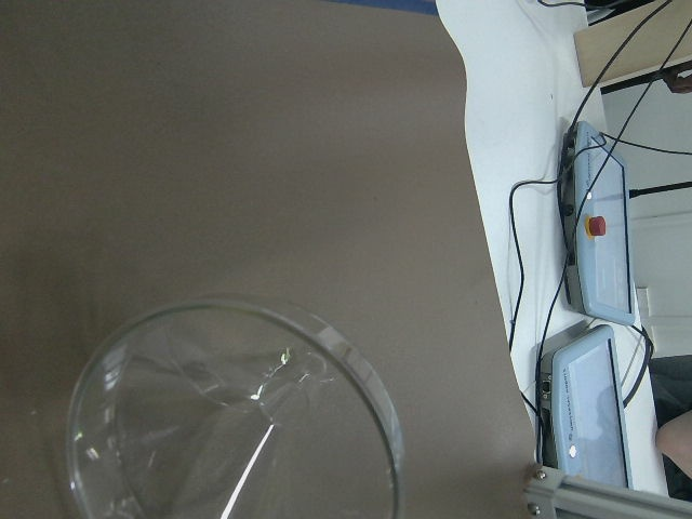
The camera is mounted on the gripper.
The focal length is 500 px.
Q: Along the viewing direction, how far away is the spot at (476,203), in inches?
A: 15.4 in or so.
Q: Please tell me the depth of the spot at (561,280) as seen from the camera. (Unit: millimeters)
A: 778 mm from the camera.
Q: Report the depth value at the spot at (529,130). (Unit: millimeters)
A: I'd estimate 762 mm.
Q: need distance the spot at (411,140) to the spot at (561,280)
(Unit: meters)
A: Looks like 0.538 m.
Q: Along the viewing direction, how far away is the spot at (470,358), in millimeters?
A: It's about 364 mm away.
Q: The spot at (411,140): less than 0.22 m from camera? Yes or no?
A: No.
